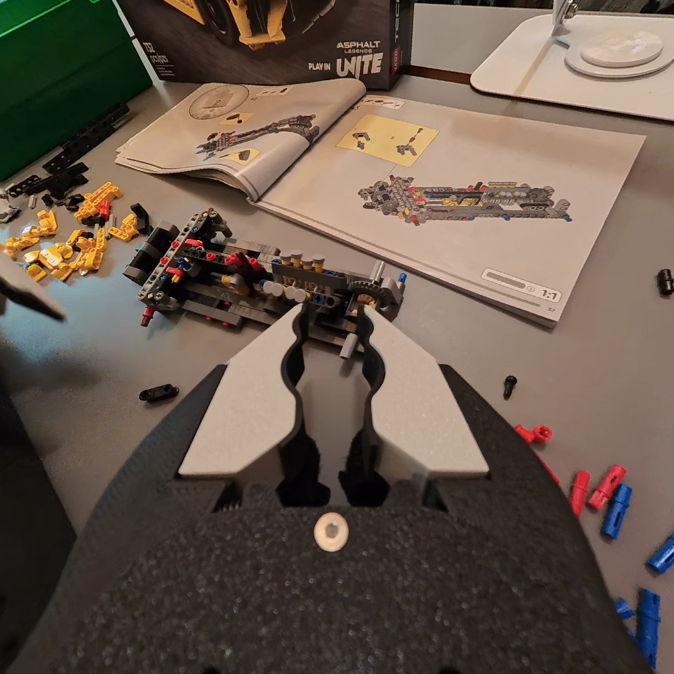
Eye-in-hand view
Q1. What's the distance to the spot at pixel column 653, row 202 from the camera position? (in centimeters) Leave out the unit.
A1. 19.8

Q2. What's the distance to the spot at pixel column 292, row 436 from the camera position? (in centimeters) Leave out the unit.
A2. 7.1

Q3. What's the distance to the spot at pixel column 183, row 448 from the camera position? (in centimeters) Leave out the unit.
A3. 6.8

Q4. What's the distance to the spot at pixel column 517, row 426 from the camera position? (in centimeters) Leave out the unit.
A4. 14.7

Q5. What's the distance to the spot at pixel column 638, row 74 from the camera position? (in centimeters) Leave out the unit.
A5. 25.0

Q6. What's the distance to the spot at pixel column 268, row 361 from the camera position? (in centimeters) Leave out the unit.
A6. 9.6

